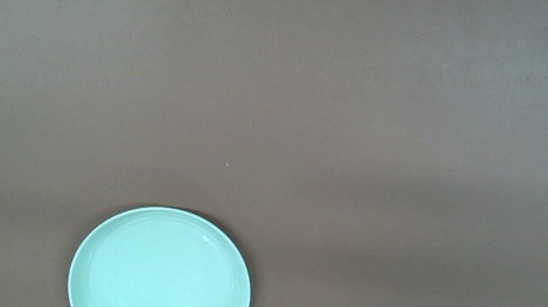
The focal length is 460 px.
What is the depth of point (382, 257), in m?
0.520
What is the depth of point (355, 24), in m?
0.457
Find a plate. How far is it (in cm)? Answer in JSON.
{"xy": [160, 289], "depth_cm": 52.4}
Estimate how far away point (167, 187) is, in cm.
49.7
